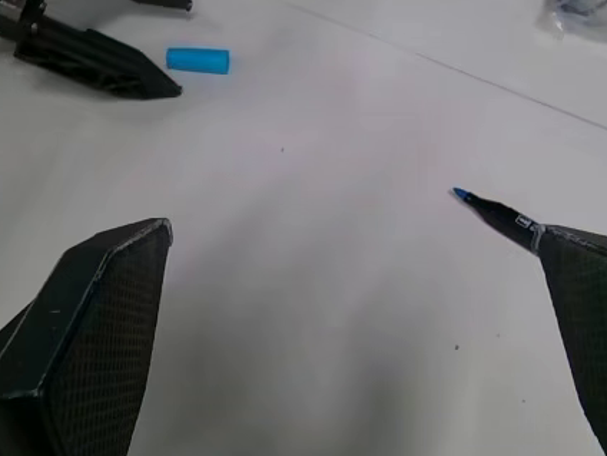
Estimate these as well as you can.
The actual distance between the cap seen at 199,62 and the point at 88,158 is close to 8.8 cm.
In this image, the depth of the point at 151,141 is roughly 27.0 cm.
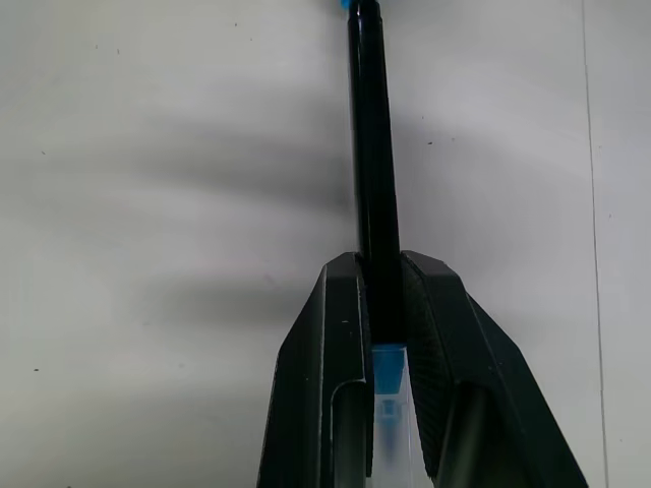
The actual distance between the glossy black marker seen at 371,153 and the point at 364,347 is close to 5.1 cm.
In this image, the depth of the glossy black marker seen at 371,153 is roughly 9.7 cm.
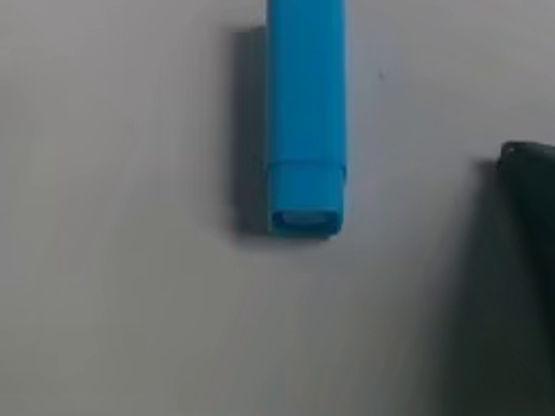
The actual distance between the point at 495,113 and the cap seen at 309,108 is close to 2.8 cm.
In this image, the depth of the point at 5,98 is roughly 11.9 cm.
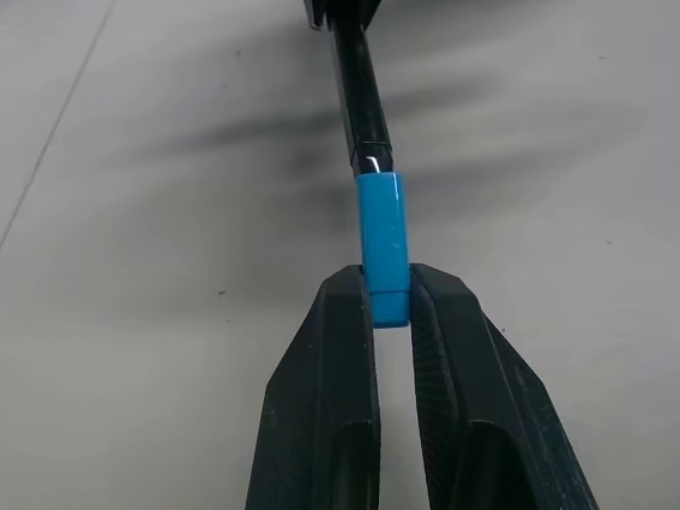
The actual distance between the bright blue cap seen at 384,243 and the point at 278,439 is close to 5.0 cm.
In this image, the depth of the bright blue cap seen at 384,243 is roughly 10.0 cm.
